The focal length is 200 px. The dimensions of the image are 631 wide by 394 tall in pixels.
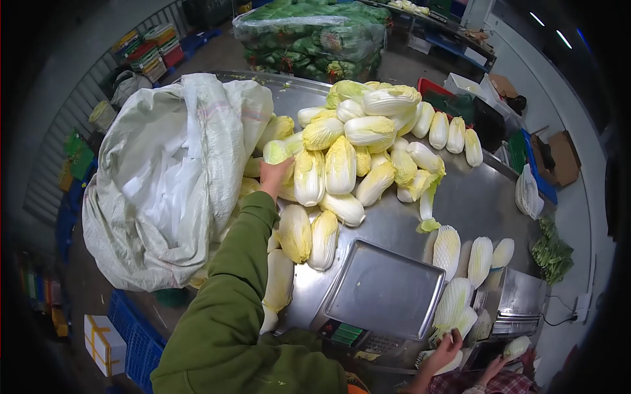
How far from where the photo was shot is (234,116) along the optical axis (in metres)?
0.492

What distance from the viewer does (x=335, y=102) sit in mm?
734

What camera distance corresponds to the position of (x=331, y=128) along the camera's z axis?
0.614 meters

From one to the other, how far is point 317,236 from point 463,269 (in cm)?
61.7

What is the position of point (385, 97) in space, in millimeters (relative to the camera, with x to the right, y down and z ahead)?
(222, -289, 548)

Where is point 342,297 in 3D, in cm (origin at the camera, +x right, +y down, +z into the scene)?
(7.7, 29.3, 49.5)

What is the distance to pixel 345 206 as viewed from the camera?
63.2cm

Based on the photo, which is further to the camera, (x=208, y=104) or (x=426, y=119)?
(x=426, y=119)

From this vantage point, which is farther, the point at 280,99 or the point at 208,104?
the point at 280,99

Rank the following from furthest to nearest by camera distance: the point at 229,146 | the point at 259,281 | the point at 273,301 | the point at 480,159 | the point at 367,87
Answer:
the point at 480,159 → the point at 367,87 → the point at 273,301 → the point at 229,146 → the point at 259,281

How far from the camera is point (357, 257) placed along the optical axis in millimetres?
539

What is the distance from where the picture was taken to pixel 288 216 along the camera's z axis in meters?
0.612

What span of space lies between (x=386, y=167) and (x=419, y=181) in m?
0.161

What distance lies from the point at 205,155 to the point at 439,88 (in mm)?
1871

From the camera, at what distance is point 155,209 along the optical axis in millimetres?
492

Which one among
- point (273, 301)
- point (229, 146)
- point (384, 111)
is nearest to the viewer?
point (229, 146)

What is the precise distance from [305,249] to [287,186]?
0.212 m

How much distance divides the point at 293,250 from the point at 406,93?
58.8 cm

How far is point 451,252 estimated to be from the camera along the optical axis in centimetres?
55.4

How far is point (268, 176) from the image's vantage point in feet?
1.681

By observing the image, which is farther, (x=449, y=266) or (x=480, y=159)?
(x=480, y=159)

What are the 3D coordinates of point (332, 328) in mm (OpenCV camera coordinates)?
(56, 417, 503)

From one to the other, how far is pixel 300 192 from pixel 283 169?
9.2 cm
